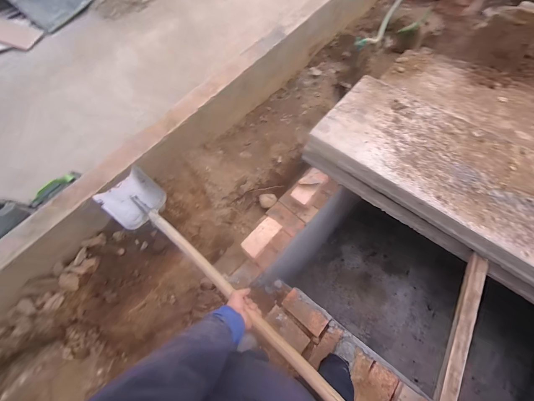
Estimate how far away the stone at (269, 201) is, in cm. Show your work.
Edges: (258, 199), (277, 199)
Actual size: about 12.4 cm
Size in the image = 277 - 258 = 19 px
Focal length: about 240 px
Distance from the camera = focal length * actual size / size in the image = 240 * 12.4 / 19 = 156.6 cm
